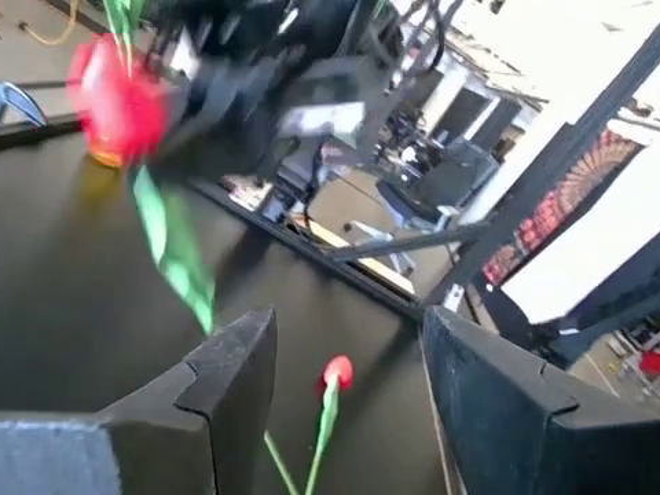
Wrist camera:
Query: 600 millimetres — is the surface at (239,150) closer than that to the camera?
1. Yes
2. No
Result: 1
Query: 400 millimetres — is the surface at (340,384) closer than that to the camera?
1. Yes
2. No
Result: 2
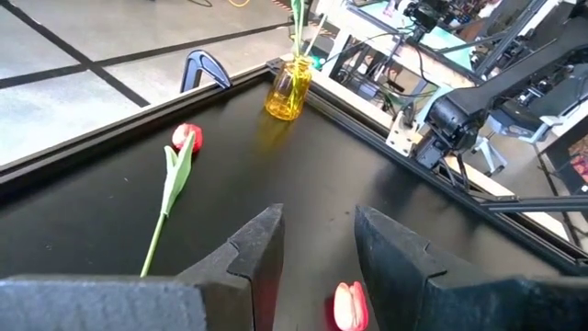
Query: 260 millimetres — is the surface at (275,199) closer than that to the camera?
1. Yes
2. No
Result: 2
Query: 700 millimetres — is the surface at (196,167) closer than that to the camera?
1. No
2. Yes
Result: 2
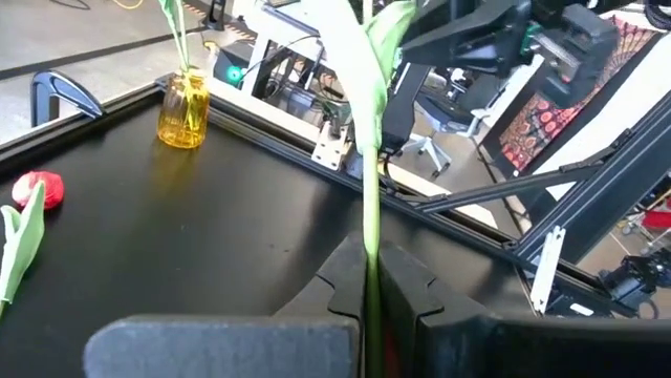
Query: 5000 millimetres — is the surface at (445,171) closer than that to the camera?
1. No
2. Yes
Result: 2
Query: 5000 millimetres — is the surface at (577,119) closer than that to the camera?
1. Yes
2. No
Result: 1
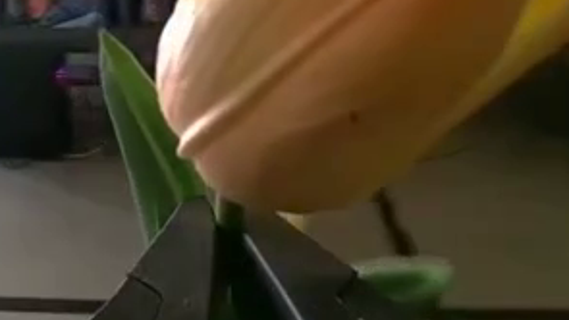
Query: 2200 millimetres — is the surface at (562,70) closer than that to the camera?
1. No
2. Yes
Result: 1
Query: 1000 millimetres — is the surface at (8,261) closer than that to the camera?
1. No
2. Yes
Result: 1
